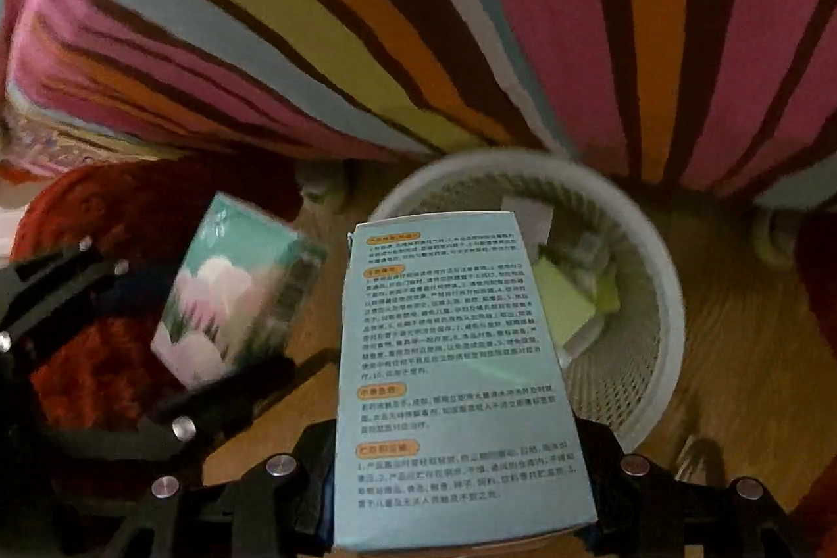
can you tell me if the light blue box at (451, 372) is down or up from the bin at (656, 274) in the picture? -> down
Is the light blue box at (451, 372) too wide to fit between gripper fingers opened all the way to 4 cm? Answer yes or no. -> yes
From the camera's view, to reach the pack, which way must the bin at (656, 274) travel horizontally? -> left
